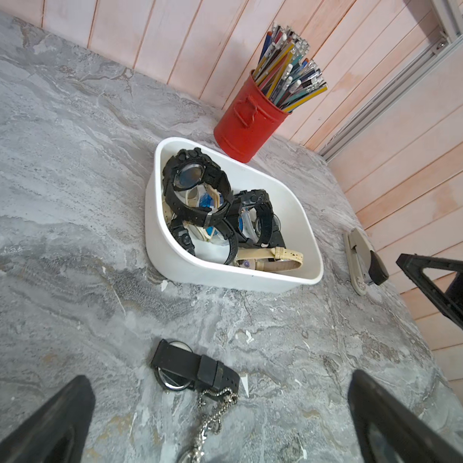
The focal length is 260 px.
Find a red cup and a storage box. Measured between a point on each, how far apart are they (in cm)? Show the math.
Red cup: at (251, 119), depth ≈ 42.4 cm
Storage box: at (181, 267), depth ≈ 24.6 cm
Difference in the image plane ≈ 22.4 cm
Depth difference = 42.4 − 24.6 = 17.8 cm
Straight-line distance = √(difference in the image plane² + depth difference²) = √(22.4² + 17.8²) = 28.6 cm
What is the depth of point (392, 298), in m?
0.584
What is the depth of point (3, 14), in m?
0.336
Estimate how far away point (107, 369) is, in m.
0.211
